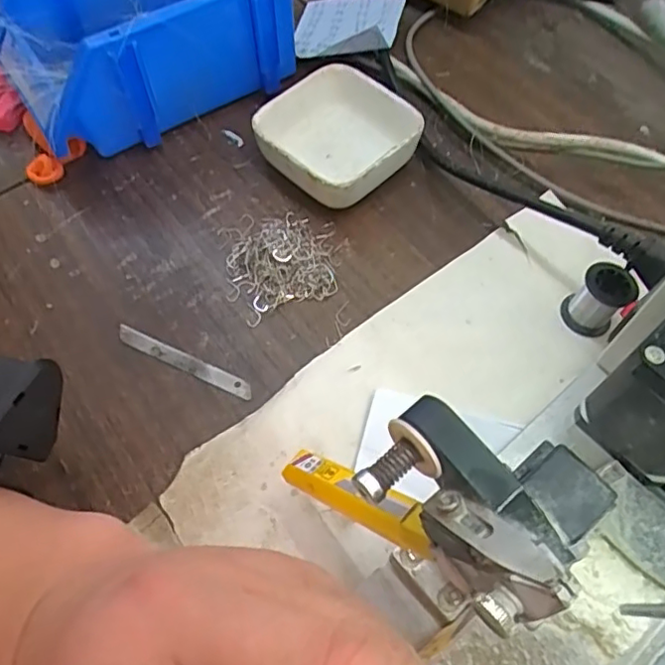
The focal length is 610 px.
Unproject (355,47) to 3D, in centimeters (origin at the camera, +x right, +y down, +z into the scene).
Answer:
(1.6, -20.1, 42.6)

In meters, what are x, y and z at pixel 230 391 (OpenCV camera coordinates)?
(-0.052, 0.030, 0.312)

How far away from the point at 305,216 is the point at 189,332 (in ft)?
0.334

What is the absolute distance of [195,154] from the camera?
392 millimetres

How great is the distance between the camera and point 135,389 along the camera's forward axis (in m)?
0.311

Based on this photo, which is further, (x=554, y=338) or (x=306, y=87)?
(x=306, y=87)

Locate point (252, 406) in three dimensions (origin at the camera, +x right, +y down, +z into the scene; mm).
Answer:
(-40, 37, 305)

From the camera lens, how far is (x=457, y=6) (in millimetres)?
434

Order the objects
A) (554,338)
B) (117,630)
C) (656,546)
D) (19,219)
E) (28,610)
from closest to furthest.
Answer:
(117,630)
(28,610)
(656,546)
(554,338)
(19,219)

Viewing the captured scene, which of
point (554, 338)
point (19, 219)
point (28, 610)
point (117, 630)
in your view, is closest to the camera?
point (117, 630)

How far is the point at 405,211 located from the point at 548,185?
0.298ft

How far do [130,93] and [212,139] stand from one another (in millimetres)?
59

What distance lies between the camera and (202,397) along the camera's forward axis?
1.019ft

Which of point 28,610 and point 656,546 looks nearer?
point 28,610

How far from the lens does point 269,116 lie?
37.8cm

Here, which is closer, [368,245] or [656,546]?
[656,546]

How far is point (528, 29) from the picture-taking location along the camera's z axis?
18.11 inches

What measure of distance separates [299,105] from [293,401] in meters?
0.202

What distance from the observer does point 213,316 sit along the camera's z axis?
33.4 centimetres

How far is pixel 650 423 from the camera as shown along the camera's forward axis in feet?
0.695

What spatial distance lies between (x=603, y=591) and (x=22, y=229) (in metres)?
0.351

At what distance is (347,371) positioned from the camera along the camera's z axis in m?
0.309

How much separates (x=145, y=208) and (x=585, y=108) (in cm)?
30.4
